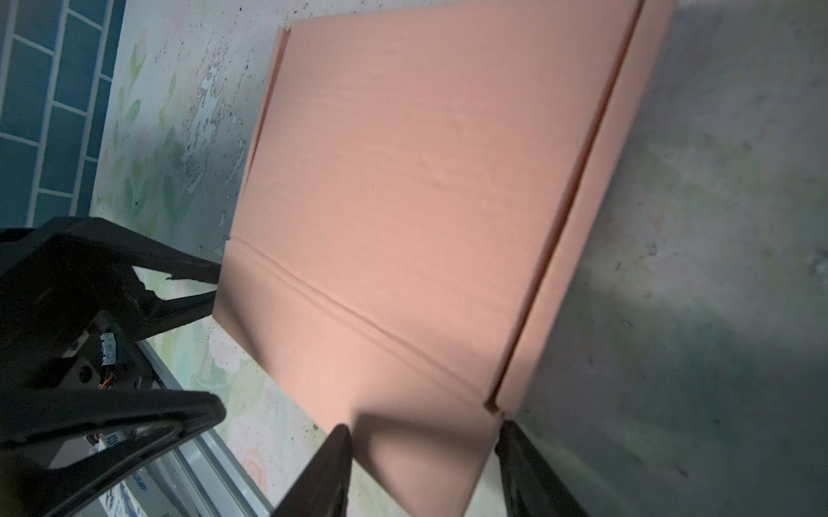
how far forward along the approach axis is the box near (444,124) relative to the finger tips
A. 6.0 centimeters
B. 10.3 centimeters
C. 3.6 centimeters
C. 3.6 centimeters
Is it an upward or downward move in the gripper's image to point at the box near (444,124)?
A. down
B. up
B. up
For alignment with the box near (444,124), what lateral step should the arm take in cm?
right: 0.8 centimeters
